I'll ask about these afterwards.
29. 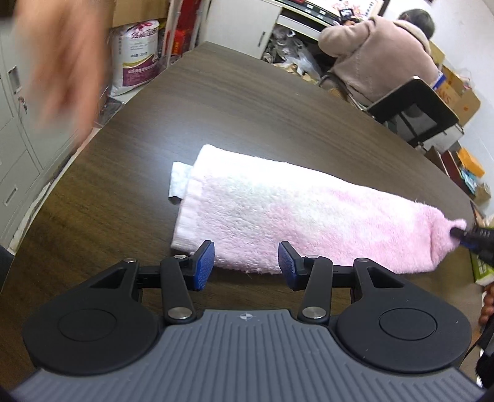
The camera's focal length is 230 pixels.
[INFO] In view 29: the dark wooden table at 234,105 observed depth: 32.6 cm
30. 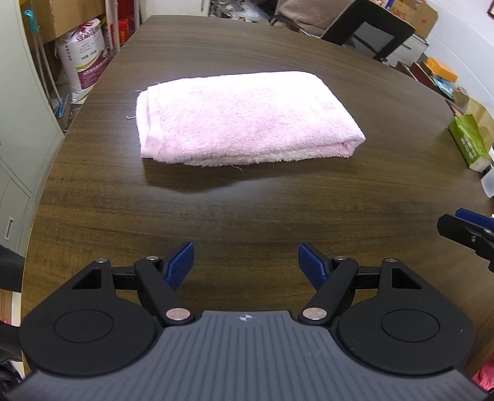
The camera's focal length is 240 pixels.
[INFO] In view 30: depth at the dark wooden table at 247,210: 21.2 cm
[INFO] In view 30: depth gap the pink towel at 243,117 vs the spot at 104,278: 14.9 cm
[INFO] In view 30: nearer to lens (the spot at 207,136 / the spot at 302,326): the spot at 302,326
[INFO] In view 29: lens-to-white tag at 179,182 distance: 22.2 cm
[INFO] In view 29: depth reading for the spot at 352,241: 24.6 cm
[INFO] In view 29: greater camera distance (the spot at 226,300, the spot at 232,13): the spot at 232,13
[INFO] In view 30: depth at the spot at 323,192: 23.9 cm
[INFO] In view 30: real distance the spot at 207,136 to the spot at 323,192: 13.1 cm
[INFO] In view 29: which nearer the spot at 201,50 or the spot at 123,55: the spot at 201,50
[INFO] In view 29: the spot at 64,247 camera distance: 14.8 cm
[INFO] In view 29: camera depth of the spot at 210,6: 105.4 cm
